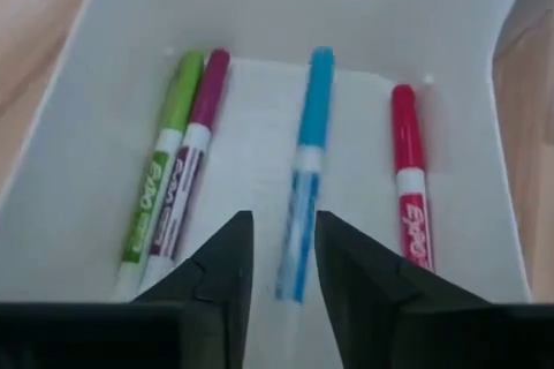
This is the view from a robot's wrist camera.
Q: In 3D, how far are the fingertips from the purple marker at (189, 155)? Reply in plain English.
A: The gap from the gripper tips to the purple marker at (189, 155) is around 0.069 meters.
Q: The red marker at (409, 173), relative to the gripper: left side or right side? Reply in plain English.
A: Horizontally, the red marker at (409, 173) is offset from the gripper to the right.
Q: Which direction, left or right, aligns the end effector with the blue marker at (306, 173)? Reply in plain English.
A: Measured against the claw, the blue marker at (306, 173) lies right.
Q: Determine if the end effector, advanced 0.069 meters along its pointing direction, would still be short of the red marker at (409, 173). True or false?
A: False
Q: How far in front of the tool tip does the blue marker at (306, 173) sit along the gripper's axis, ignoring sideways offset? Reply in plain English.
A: The fingertips would come level with the blue marker at (306, 173) after a forward move of 0.054 meters.
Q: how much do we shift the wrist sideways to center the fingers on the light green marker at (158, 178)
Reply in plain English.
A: The lateral move that lines the hand up with the light green marker at (158, 178) is 0.050 meters to the left.
